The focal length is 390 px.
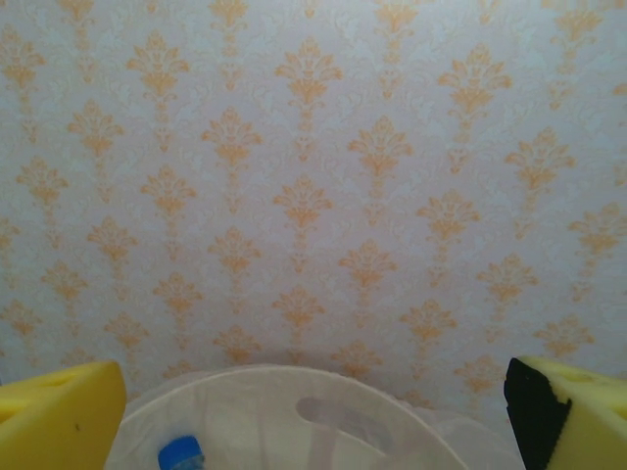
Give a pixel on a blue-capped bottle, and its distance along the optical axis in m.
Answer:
(180, 454), 0.291 m

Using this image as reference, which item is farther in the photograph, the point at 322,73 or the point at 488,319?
the point at 488,319

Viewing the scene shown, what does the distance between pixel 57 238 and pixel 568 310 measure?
0.565m

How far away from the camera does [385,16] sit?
319 mm

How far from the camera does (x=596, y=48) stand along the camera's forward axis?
1.013 feet

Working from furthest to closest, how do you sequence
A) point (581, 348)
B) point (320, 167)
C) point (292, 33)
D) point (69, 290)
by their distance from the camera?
point (69, 290) > point (581, 348) > point (320, 167) > point (292, 33)

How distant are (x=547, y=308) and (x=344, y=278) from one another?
0.695 ft

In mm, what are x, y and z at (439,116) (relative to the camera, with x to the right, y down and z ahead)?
(117, -107, 342)

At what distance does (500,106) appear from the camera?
333mm

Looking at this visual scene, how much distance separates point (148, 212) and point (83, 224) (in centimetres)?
8.2

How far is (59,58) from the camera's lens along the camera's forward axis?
0.365 meters

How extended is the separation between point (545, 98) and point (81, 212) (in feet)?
1.553

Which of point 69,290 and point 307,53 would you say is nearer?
point 307,53

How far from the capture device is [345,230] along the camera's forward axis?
39.4cm

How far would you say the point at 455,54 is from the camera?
32.3 centimetres

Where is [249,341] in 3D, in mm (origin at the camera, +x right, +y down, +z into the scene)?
(-71, 126, 460)

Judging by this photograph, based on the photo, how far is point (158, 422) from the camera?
11.15 inches

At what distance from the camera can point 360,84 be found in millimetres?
341
